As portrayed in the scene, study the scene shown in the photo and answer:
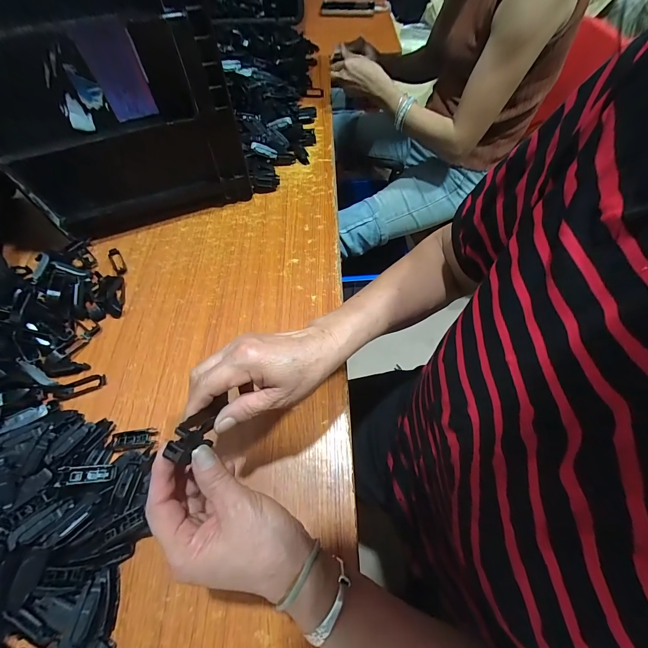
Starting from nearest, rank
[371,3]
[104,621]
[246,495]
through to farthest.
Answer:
[246,495]
[104,621]
[371,3]

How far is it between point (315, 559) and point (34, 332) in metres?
0.434

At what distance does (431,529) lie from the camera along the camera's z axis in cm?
33.6

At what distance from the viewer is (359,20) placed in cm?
99.7

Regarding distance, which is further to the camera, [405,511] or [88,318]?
[88,318]

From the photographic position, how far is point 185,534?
0.222 meters

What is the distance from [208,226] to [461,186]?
1.822 ft

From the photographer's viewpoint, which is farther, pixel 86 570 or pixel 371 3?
pixel 371 3

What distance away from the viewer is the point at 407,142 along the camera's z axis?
0.809 m

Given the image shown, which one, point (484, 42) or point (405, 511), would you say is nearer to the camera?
point (405, 511)

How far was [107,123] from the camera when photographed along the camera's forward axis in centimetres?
41.2

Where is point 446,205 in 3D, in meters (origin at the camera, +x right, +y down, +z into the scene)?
(0.281, -0.271, 0.732)

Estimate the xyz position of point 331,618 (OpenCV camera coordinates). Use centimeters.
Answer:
(0.5, 19.5, 21.2)

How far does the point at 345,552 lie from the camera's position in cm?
31.0

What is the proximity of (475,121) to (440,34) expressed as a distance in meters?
0.290

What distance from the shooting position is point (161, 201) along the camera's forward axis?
53.0 centimetres

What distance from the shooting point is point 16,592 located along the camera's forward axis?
0.913ft

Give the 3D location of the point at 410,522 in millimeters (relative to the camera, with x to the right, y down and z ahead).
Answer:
(104, 239, 385)

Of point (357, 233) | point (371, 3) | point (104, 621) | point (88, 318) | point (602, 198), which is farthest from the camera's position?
point (371, 3)

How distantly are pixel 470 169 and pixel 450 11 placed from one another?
0.301 metres

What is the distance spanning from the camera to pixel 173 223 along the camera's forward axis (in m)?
0.545

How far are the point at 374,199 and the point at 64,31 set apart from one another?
579 mm

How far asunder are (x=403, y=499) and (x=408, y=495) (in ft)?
0.039
